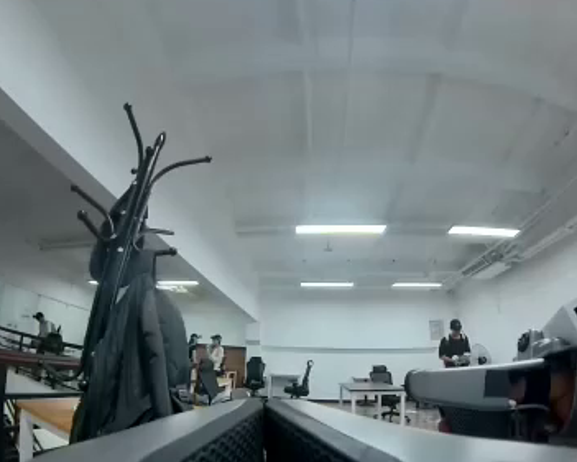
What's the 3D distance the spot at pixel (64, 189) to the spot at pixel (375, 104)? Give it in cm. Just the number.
407.6
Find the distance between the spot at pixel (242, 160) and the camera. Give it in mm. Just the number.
3259
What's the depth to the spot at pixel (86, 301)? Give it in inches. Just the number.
182.8
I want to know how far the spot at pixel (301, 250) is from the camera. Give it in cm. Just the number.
501.1
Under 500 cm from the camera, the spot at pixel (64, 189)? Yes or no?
yes
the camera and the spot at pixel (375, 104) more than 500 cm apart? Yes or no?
no
